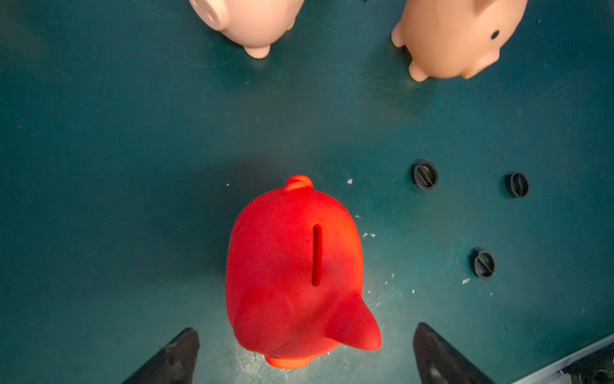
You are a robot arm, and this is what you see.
How far ahead of the fingertips, along the approach axis, is the small black slotted cap at [425, 176]? Roughly is fine. Answer in a sentence. It's 18 centimetres.
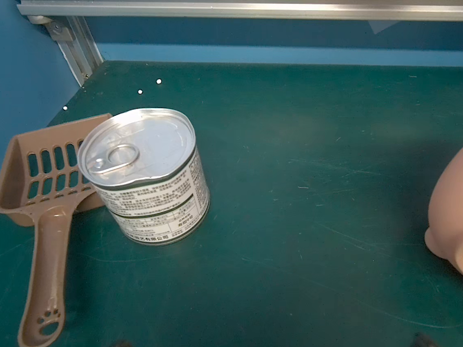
How far ahead of the fingertips, along the approach axis, is the silver tin can at [138, 156]? Roughly is fine. Answer in a sentence. It's 9 centimetres.
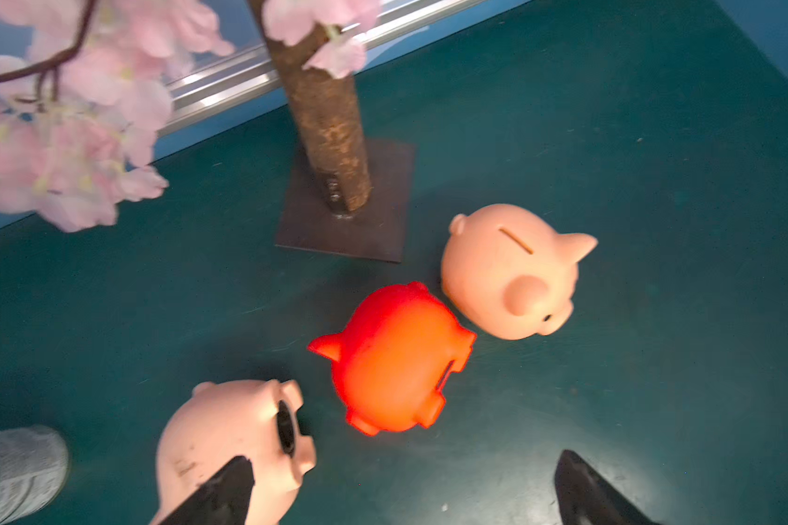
How far ahead of the fingertips, along the approach axis, is the red piggy bank at [401, 346]? Roughly is fine. Answer in a sentence. It's 12 centimetres.
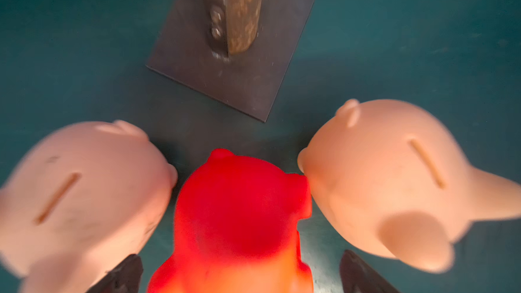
How far ahead of the fingertips, along the approach axis, is the dark base plate at [242, 81]? Roughly is fine. Answer in a sentence. It's 15 centimetres.
